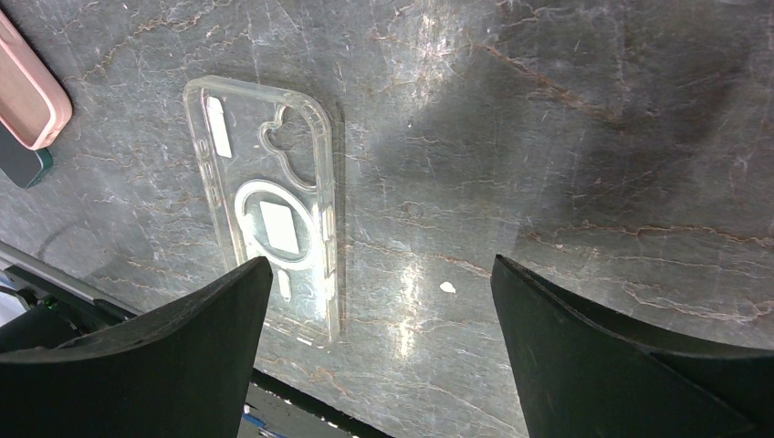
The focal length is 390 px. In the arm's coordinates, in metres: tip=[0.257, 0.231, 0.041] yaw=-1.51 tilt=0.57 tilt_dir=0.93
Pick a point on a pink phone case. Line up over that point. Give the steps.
Pink phone case: at (36, 109)
Where the gripper would land: (412, 226)
Offset right in the image ≈ -0.260 m
Offset up in the image ≈ 0.027 m
Image right, in the arm's axes = (cos(yaw), sin(yaw)) = (cos(-1.51), sin(-1.51)) = (0.061, -0.998)
Image up, in the arm's axes = (-sin(yaw), cos(yaw)) = (0.998, 0.061)
Move = offset right × image right + offset up × image up = -0.260 × (0.061, -0.998) + 0.027 × (0.998, 0.061) = (0.011, 0.261) m
Goal = tip + move = (0.257, 0.231) + (0.011, 0.261) = (0.268, 0.492) m
Length of the move = √(0.011² + 0.261²) = 0.261 m
Already lined up (within 0.02 m)? 0.261 ≥ 0.02, so no
